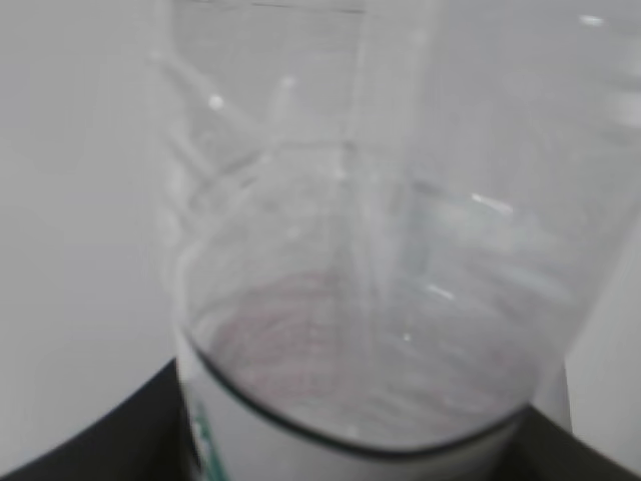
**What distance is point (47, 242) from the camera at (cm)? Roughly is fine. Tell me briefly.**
26 cm or so.

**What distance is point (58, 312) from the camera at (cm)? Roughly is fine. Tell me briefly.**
26 cm or so.

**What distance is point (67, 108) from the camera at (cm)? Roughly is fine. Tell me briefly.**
26 cm or so.

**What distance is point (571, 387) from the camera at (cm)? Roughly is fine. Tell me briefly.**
30 cm or so.

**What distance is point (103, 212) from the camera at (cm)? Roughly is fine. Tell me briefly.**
26 cm or so.

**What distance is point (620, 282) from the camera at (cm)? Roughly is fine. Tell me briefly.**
26 cm or so.

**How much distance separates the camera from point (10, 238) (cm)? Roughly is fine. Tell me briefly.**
Approximately 26 cm.

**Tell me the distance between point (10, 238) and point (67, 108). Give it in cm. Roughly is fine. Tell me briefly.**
Roughly 7 cm in a straight line.

